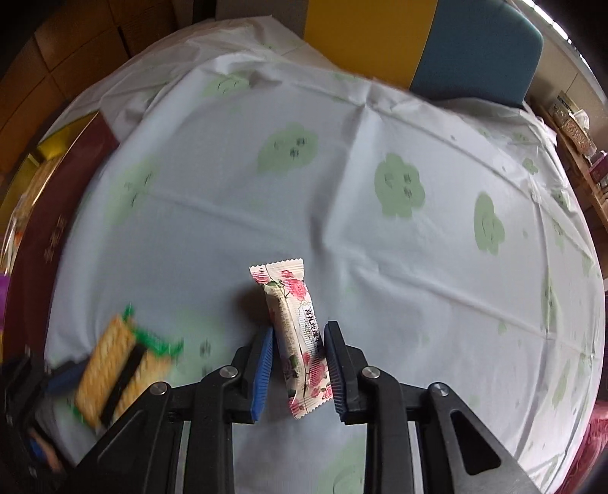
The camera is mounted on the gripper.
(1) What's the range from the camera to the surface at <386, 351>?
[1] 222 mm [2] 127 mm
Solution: 2
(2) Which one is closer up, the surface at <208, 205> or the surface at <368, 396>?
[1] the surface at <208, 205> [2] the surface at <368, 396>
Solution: 2
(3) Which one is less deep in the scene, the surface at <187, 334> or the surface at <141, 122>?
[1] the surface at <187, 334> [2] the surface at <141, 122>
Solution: 1
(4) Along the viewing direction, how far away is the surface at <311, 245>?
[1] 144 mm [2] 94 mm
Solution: 1
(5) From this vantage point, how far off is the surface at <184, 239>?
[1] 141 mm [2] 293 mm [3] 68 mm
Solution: 1
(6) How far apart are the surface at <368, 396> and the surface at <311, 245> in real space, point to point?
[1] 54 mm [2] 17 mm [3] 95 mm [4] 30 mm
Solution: 3
